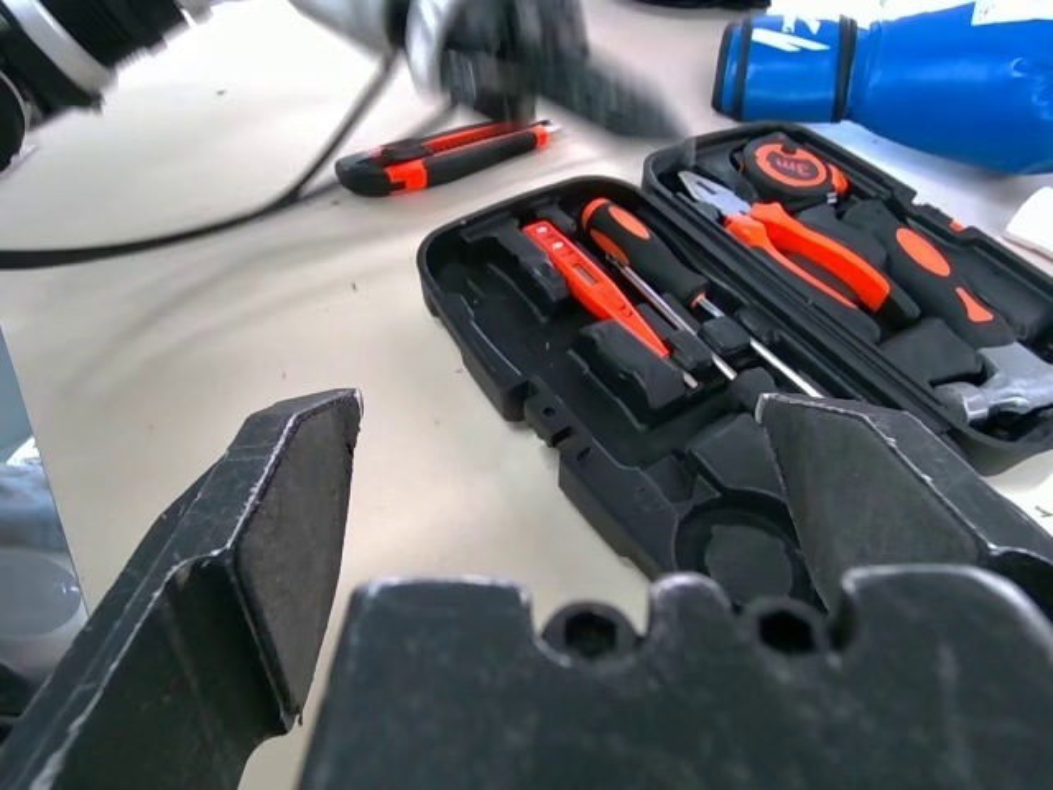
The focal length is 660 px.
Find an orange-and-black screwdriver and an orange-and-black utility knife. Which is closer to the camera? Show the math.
Orange-and-black screwdriver: at (594, 288), depth ≈ 31.0 cm
Orange-and-black utility knife: at (407, 165), depth ≈ 37.1 cm
Compare the depths: 31.0 < 37.1
Closer to the camera: orange-and-black screwdriver
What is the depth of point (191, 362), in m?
0.294
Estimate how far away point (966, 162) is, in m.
0.386
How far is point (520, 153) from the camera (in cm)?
41.2
